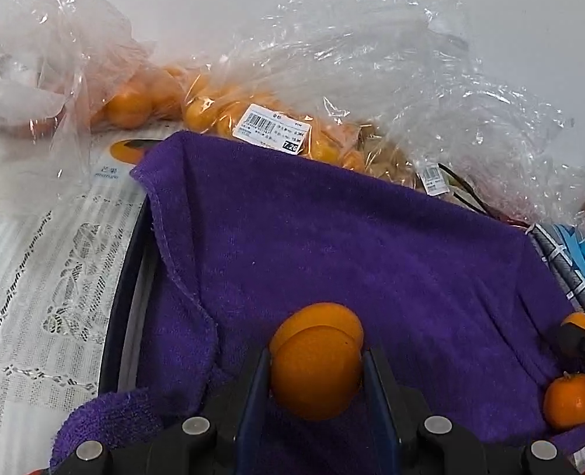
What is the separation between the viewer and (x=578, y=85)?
383 mm

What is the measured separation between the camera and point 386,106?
340 millimetres

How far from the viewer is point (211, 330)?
14.8cm

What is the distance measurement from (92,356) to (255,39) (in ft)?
1.03

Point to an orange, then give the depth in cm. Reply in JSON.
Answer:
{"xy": [315, 372], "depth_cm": 11.1}

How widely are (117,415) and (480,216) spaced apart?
307 mm

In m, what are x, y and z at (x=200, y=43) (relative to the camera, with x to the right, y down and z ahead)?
(-0.095, -0.197, 0.319)

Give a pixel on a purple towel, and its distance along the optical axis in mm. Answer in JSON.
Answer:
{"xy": [350, 258], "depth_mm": 232}

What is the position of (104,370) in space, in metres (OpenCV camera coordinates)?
(-0.061, 0.041, 0.097)

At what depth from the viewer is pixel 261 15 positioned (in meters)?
0.31

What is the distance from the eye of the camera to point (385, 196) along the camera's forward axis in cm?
26.2

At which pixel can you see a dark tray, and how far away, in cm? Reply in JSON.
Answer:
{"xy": [119, 304], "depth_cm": 12.0}

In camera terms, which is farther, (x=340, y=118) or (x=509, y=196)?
(x=509, y=196)

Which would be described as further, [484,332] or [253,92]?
[253,92]

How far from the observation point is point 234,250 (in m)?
0.20

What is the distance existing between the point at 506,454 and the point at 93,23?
0.27m

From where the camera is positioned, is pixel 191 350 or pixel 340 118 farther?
pixel 340 118

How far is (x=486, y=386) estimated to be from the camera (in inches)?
7.23

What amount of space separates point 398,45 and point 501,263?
9.78 inches

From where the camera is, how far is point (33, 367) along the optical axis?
0.11 metres
